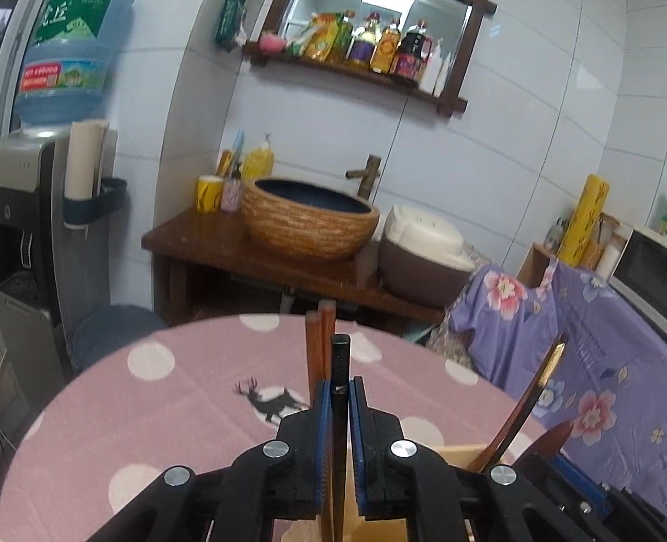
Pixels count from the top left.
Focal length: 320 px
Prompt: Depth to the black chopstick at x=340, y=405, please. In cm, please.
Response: It's about 11.5 centimetres away.

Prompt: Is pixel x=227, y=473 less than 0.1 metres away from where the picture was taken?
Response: yes

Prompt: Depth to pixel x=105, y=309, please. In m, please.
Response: Approximately 0.780 metres.

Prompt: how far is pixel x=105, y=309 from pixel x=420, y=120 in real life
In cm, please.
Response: My estimate is 118.8 centimetres.

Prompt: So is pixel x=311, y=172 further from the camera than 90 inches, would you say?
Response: no

